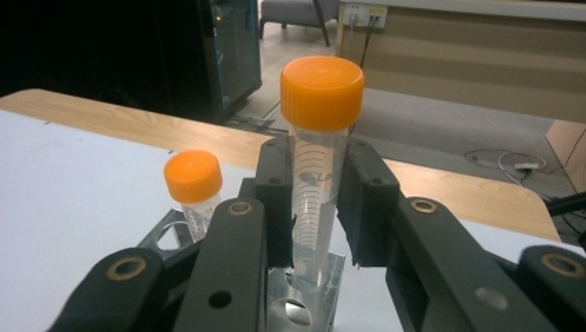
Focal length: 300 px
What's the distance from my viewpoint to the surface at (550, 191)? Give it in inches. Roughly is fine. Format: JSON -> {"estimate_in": 54}
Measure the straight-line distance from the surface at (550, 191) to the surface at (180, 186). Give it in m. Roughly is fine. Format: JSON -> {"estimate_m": 1.76}
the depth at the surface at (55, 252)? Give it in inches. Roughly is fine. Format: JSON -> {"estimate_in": 9}
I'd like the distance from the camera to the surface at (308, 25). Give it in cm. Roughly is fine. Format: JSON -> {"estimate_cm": 325}
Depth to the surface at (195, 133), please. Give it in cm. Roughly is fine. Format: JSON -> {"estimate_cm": 42}
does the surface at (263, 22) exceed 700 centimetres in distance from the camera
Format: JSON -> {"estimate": false}
